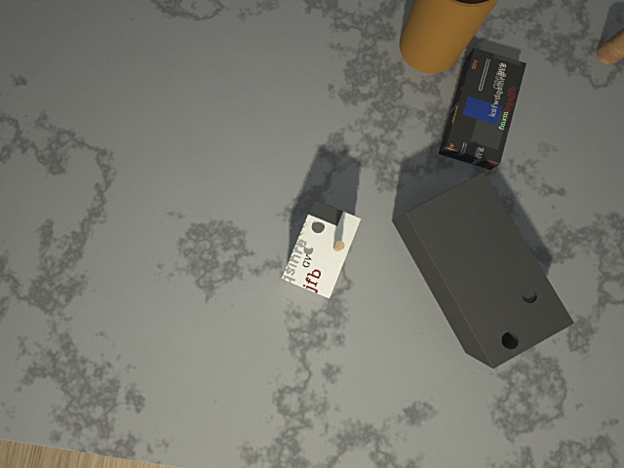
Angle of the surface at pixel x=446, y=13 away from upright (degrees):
0
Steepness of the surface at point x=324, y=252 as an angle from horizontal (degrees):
0
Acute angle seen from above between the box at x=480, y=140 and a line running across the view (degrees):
72
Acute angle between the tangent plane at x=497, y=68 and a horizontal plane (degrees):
0
